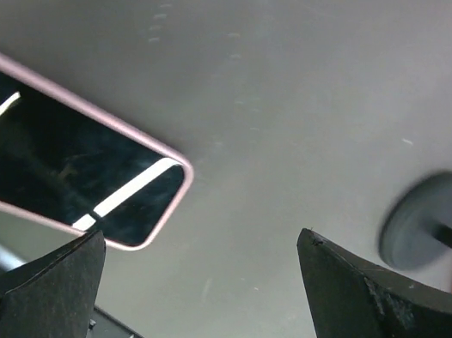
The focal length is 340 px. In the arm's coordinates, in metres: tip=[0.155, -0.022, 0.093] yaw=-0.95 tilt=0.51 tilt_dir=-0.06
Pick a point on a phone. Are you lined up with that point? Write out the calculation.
Phone: pixel (5, 135)
Going straight down, the gripper lands at: (161, 174)
Gap right in the picture ≈ -0.080 m
Gap up in the picture ≈ 0.035 m
Picture right, in the arm's axes = (cos(yaw), sin(yaw)) = (cos(-0.95), sin(-0.95)) = (0.582, -0.813)
Picture up, in the arm's axes = (-sin(yaw), cos(yaw)) = (0.813, 0.582)
Move = gap right × picture right + gap up × picture up = -0.080 × (0.582, -0.813) + 0.035 × (0.813, 0.582) = (-0.018, 0.085) m
New position = tip + move = (0.155, -0.022) + (-0.018, 0.085) = (0.137, 0.063) m
Length of the move = √((-0.018)² + 0.085²) = 0.087 m
Lined up (within 0.02 m)? 0.087 ≥ 0.02, so no
